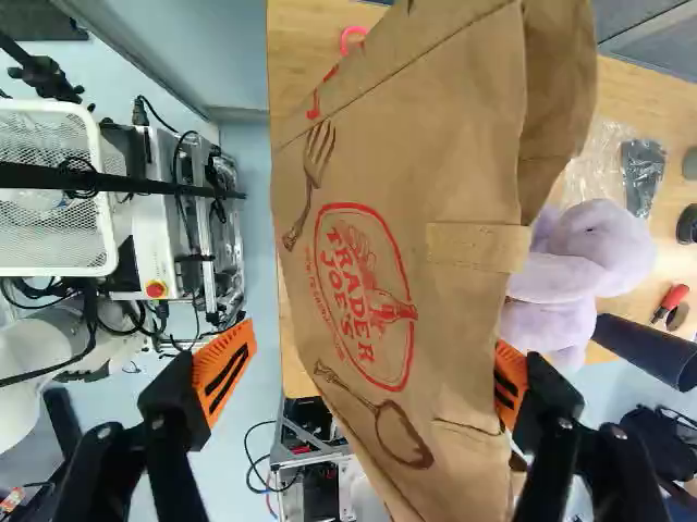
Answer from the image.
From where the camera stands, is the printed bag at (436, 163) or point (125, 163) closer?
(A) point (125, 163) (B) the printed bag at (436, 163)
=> (B) the printed bag at (436, 163)
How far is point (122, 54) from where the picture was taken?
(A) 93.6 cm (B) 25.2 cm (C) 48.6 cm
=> (C) 48.6 cm
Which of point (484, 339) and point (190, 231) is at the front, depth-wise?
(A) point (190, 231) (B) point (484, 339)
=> (B) point (484, 339)
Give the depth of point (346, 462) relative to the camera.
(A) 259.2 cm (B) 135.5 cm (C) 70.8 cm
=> (C) 70.8 cm
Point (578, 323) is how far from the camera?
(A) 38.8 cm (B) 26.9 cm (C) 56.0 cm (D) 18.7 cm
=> (A) 38.8 cm
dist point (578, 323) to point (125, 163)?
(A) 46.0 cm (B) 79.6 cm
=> (B) 79.6 cm
